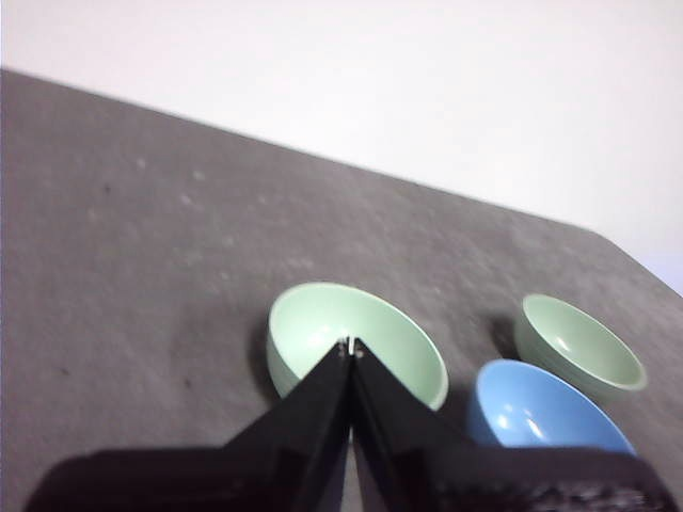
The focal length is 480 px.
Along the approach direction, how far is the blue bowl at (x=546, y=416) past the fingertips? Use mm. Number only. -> 226
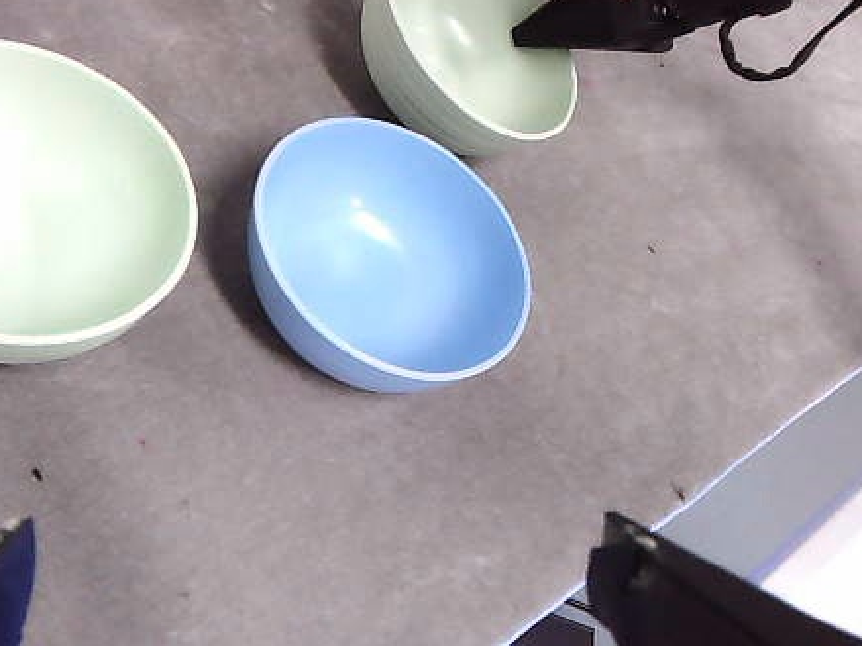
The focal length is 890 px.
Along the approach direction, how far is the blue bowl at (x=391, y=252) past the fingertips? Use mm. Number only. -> 326
